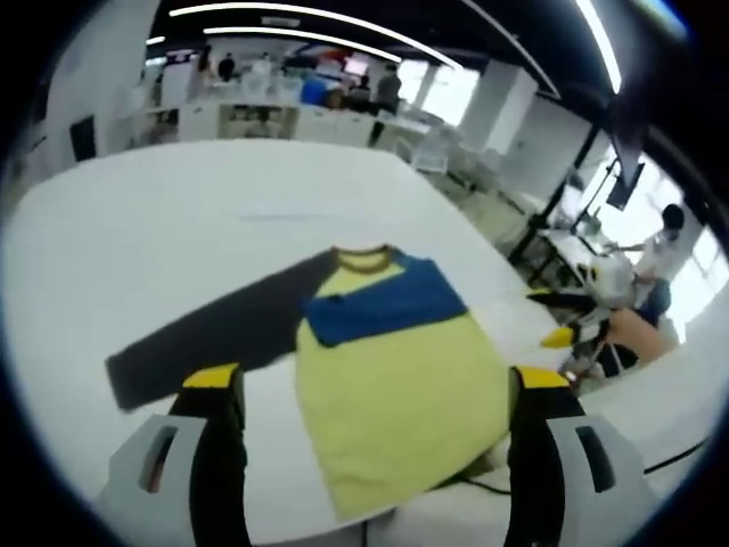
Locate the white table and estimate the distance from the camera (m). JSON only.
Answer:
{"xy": [171, 239], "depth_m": 0.350}

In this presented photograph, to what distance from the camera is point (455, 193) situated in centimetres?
348.3

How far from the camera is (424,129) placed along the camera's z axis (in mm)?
2820

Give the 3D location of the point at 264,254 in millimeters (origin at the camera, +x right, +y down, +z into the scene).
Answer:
(-201, -22, 412)

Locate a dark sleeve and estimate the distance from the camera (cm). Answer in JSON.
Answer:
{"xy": [211, 331], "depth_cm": 27.5}

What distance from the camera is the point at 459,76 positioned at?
172.56 inches

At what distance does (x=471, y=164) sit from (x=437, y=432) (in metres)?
3.60

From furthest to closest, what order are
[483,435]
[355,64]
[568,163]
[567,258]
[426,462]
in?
1. [355,64]
2. [568,163]
3. [567,258]
4. [483,435]
5. [426,462]

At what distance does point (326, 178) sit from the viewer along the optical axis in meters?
0.72

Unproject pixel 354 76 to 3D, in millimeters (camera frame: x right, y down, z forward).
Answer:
(-410, -3885, 3831)

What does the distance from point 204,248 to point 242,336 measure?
0.667 feet

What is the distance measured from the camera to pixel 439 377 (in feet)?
1.11

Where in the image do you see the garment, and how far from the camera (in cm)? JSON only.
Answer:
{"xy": [393, 393], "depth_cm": 30.0}

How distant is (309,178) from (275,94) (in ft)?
6.10

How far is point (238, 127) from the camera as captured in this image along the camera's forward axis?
9.862 feet

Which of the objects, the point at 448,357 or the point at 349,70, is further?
the point at 349,70

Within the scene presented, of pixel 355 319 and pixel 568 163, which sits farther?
pixel 568 163

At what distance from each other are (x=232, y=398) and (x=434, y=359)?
33.9 cm

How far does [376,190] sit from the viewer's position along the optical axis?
75.6 cm

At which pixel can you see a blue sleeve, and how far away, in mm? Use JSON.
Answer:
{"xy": [382, 302], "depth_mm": 417}

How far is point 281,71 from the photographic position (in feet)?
12.84
